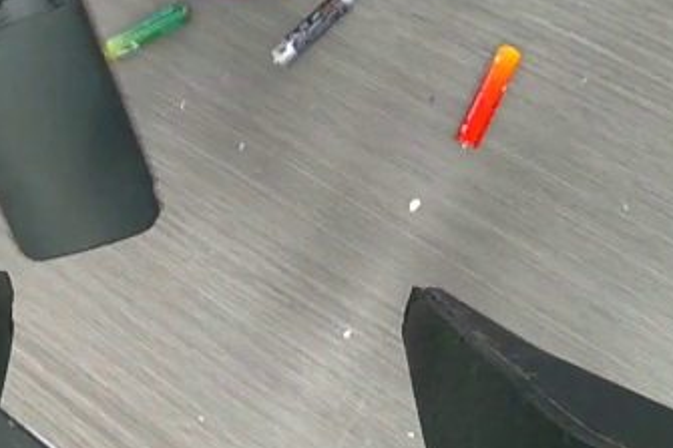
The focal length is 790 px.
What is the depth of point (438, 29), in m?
0.33
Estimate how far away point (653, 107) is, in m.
0.31
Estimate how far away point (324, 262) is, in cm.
34.2
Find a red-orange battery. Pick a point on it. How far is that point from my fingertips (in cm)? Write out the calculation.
Where the fingertips would meet: pixel (205, 299), depth ~ 14.9 cm
Red-orange battery: pixel (505, 63), depth ~ 31.5 cm
Ahead = object depth - fingertip depth = 31.5 - 14.9 = 16.6 cm
Right of the fingertips ~ 11.7 cm
Down from the fingertips ~ -7.5 cm
Distance = sqrt(ahead**2 + right**2 + down**2) = sqrt(16.6**2 + 11.7**2 + (-7.5)**2) = 21.6 cm
